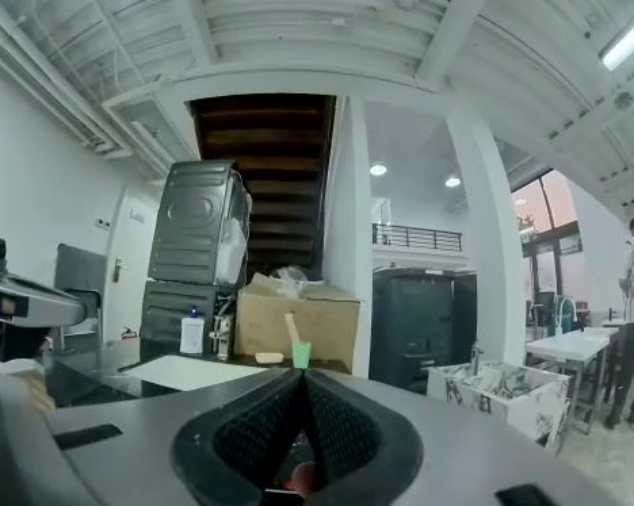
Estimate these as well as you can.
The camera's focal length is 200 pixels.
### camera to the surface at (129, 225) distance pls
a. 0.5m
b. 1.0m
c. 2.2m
c

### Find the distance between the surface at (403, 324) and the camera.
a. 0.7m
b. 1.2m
b

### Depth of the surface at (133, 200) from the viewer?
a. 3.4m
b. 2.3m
b

